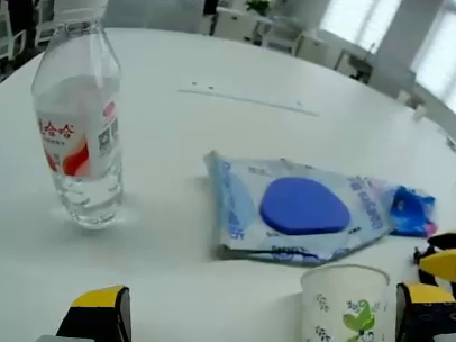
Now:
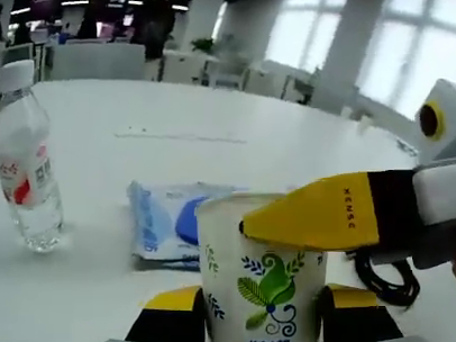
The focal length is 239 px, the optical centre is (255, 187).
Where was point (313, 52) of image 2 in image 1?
[371, 29]
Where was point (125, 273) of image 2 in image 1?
[201, 262]
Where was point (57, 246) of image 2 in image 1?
[113, 223]
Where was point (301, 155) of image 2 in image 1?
[369, 139]
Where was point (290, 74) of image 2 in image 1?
[345, 48]
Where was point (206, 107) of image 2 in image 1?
[271, 71]
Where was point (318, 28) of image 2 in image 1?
[377, 7]
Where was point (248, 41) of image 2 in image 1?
[304, 7]
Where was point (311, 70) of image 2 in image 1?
[367, 47]
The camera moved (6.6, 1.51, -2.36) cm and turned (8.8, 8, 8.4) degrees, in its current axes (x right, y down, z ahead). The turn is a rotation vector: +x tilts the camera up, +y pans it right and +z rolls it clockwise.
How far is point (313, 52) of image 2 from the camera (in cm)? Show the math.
Same point in image 1: (371, 29)
Lens distortion: too large to triangulate
Depth by eye ~ 304.2 cm
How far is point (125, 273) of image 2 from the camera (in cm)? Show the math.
Same point in image 1: (201, 262)
Lens distortion: too large to triangulate
Depth by eye ~ 18.8 cm
